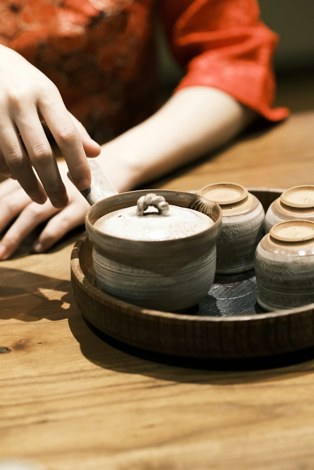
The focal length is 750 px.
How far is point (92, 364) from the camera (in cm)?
53.0
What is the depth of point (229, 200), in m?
0.619
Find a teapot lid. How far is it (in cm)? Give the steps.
Pixel: (153, 221)
Edge pixels: (95, 221), (213, 221)
Size in the image = 213 - 95 = 118 px
Physical size: about 8.4 cm
Depth = focal length * physical size / size in the image = 750 * 8.4 / 118 = 53.4 cm
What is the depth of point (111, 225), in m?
0.535
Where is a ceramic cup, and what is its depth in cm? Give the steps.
Pixel: (236, 226)
Edge pixels: (231, 183), (241, 272)
Size in the image = sqrt((241 - 231)^2 + (272 - 183)^2) = 90 px
Physical size: about 7.4 cm
Depth = focal length * physical size / size in the image = 750 * 7.4 / 90 = 61.7 cm
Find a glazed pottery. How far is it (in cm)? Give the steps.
Pixel: (152, 245)
Edge pixels: (82, 191), (212, 280)
Size in the image = sqrt((212 - 82)^2 + (280 - 191)^2) = 158 px
Physical size: about 11.0 cm
Depth = focal length * physical size / size in the image = 750 * 11.0 / 158 = 52.2 cm
